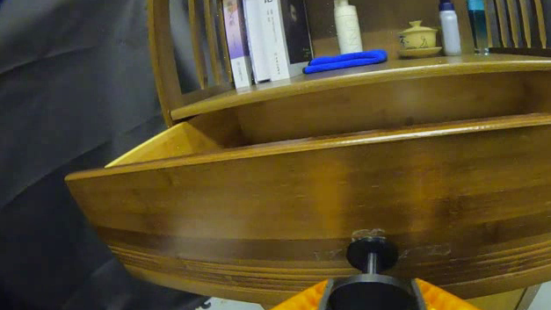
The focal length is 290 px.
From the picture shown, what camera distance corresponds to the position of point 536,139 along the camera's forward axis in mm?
88

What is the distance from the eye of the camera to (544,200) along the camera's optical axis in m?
0.096

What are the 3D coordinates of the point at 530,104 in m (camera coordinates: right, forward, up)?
(0.341, 0.276, 0.089)

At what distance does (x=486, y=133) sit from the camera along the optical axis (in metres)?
0.096

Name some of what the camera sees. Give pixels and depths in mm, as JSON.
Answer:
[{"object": "wooden drawer", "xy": [400, 186], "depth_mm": 121}, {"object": "small lidded cup", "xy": [419, 39], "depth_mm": 417}, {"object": "blue cloth", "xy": [345, 61], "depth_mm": 445}, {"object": "white pump bottle", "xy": [347, 19], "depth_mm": 459}]

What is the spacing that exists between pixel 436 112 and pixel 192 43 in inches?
15.53

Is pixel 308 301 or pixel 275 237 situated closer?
pixel 308 301

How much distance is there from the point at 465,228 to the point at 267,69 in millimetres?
432

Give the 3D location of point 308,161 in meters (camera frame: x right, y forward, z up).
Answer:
(0.015, 0.130, -0.003)

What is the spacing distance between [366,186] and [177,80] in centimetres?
32.9

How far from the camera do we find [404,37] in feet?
1.422

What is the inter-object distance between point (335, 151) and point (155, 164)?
11.2 cm

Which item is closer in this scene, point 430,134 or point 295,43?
point 430,134

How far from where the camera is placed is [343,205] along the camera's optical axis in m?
0.135

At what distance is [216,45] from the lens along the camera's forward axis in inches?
18.29

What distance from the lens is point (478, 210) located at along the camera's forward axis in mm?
112

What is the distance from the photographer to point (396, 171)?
118 millimetres

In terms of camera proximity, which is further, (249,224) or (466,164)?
(249,224)
